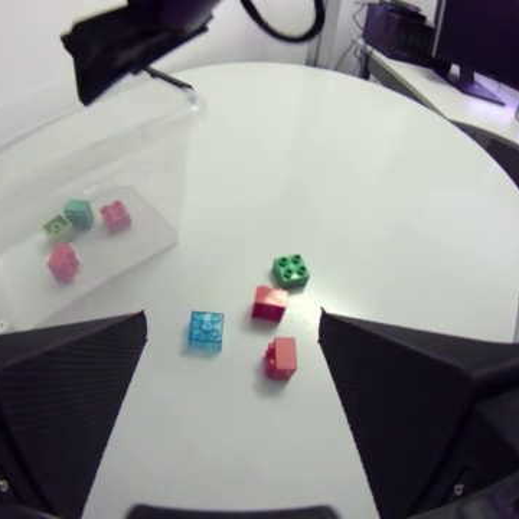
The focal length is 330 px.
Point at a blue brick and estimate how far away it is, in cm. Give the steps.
Location: (205, 332)
Endpoints: (206, 312), (206, 351)
Size in pixels = 351 - 312 = 39 px
Physical size ≈ 3.8 cm
Depth = focal length * physical size / size in pixels = 330 * 3.8 / 39 = 32.2 cm
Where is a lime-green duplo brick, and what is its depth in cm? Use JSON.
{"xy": [291, 273], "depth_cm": 34.4}
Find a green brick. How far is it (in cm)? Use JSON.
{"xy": [80, 215], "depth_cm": 25.2}
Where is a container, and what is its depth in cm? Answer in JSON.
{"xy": [51, 152], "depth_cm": 34.3}
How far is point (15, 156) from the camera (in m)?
0.313
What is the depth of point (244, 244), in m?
0.394
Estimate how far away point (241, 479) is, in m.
0.221
